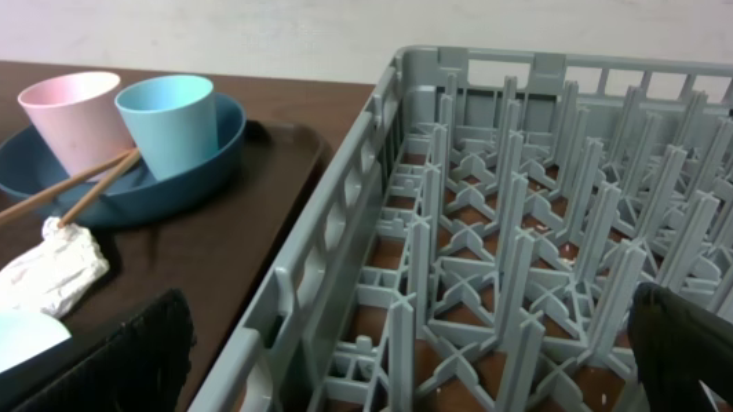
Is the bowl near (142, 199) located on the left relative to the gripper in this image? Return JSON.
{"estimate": true}

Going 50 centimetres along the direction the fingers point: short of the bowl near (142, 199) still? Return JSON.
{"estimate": false}

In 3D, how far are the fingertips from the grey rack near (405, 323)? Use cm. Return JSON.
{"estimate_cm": 9.9}

